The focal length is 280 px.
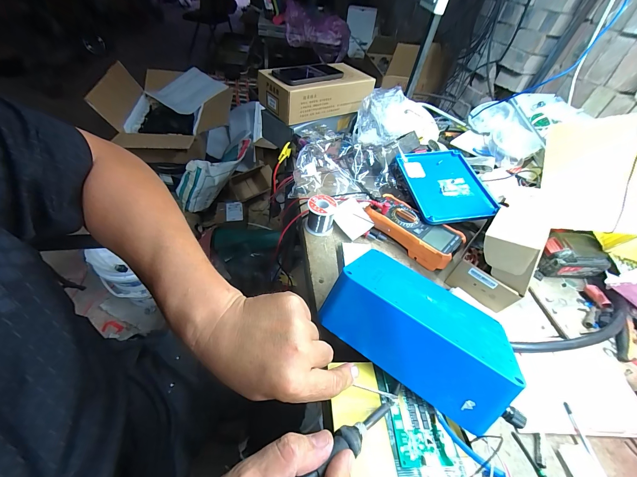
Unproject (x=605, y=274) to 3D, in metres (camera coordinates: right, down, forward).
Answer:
(0.518, 0.065, 0.499)

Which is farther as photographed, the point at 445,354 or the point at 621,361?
the point at 621,361

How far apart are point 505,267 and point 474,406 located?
19.4 cm

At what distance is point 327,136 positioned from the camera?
0.633 meters

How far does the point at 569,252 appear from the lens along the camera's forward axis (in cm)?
48.3

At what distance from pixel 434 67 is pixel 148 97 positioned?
1365mm

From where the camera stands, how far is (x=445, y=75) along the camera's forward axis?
130.5cm

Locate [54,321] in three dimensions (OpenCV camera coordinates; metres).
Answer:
(-0.234, 0.074, 0.245)

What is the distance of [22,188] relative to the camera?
232 millimetres

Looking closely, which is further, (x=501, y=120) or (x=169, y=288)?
(x=501, y=120)

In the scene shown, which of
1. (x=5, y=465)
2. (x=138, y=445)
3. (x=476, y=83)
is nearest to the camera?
(x=5, y=465)

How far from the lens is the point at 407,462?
0.808ft

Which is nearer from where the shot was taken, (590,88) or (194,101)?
(590,88)

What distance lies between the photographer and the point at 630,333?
448 mm

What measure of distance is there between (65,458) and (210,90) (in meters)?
1.445

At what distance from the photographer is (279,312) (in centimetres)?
24.5

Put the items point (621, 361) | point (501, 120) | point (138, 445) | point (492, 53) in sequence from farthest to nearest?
point (492, 53) > point (501, 120) > point (621, 361) > point (138, 445)

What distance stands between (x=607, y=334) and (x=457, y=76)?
40.47 inches

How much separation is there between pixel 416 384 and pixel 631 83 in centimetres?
90.0

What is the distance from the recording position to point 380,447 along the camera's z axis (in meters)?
0.248

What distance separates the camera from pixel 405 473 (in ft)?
0.790

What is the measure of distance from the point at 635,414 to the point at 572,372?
81mm

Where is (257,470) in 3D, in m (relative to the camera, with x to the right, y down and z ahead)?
(-0.041, 0.155, 0.183)
